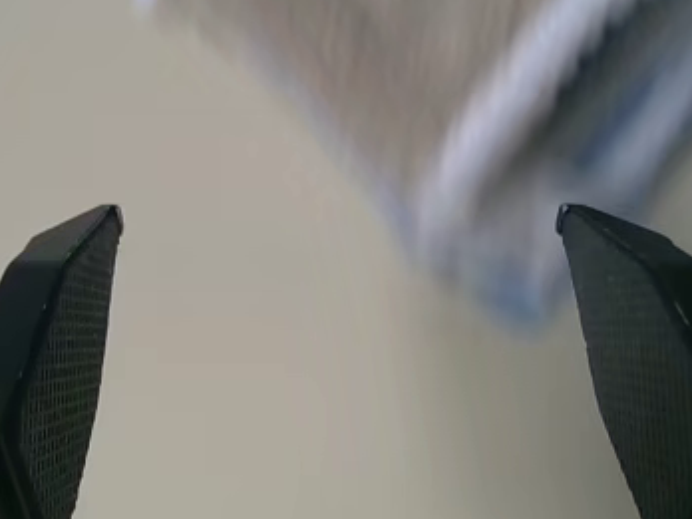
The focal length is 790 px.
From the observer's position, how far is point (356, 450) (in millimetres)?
229

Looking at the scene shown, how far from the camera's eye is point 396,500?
0.728ft

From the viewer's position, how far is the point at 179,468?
24.7cm

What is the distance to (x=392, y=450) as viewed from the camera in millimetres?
225

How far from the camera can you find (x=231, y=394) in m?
0.248

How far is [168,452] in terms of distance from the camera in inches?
9.86

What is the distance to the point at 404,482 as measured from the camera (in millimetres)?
222

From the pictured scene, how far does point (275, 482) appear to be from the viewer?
0.772 ft
